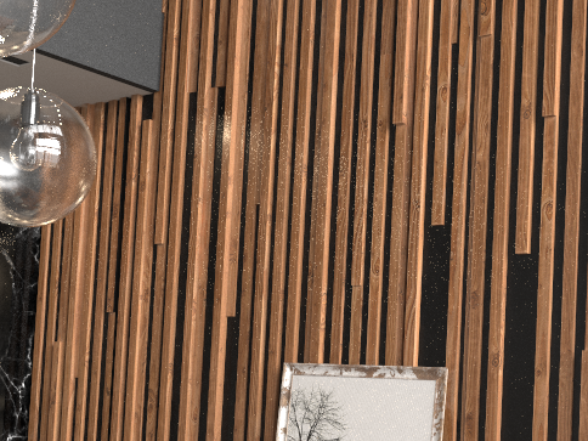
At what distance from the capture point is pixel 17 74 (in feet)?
15.4

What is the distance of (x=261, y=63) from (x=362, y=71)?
526 mm

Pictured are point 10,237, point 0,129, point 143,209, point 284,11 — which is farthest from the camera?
point 10,237

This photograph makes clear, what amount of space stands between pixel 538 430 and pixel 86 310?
91.1 inches

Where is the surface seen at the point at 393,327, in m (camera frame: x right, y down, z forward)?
(0.36, 0.39, 3.83)

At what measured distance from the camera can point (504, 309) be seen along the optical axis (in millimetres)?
3579

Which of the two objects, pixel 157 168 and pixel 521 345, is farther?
pixel 157 168

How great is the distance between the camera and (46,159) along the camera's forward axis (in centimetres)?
176

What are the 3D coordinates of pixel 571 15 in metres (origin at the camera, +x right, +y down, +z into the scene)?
(0.92, -0.68, 3.61)

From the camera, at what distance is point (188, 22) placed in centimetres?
474

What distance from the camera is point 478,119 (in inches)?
148

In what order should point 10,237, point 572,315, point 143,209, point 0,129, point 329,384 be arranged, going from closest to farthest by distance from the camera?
1. point 0,129
2. point 572,315
3. point 329,384
4. point 143,209
5. point 10,237

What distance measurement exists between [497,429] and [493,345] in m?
0.28

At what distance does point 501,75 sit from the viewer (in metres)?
3.71

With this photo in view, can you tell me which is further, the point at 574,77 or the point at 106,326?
the point at 106,326

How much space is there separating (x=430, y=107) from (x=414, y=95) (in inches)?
3.4

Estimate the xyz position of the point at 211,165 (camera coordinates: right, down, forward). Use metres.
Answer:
(-0.35, -0.23, 4.54)

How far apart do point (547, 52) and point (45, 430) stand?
9.45ft

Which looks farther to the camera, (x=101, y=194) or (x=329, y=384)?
(x=101, y=194)

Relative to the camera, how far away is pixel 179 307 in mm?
4552

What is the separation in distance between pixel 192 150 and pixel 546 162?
1.68 meters

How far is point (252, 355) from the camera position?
422 centimetres

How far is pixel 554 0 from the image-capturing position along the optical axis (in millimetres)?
3622
